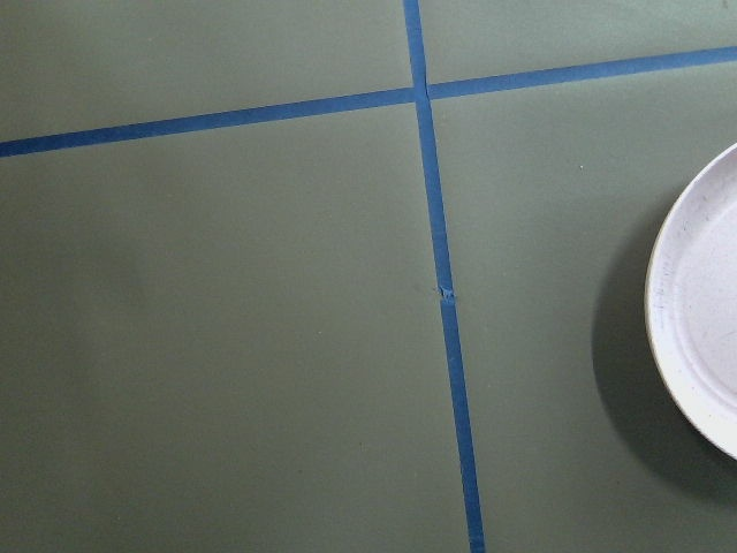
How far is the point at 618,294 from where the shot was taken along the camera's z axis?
35.8 centimetres

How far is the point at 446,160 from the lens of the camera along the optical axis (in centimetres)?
35.5

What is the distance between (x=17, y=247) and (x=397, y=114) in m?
0.270

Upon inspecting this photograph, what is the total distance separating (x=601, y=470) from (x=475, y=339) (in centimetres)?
12.4

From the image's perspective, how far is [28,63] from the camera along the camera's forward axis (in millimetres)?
355

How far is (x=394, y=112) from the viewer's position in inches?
13.93

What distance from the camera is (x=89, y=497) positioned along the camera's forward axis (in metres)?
0.365

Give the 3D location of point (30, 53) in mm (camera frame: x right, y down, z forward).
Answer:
(-226, -151, 355)

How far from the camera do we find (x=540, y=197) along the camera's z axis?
0.355m

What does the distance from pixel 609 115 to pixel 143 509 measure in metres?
0.410

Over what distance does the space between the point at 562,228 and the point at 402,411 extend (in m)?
0.162

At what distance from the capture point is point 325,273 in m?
0.358

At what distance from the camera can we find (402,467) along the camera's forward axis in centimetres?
36.2

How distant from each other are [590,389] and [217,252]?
0.873 feet

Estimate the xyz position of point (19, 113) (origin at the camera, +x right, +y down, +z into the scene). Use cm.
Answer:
(-23.4, -11.1, 35.6)

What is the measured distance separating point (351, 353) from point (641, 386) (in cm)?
19.6

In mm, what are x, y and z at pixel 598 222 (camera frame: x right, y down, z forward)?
(152, -38, 356)

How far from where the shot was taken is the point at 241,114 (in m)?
0.355
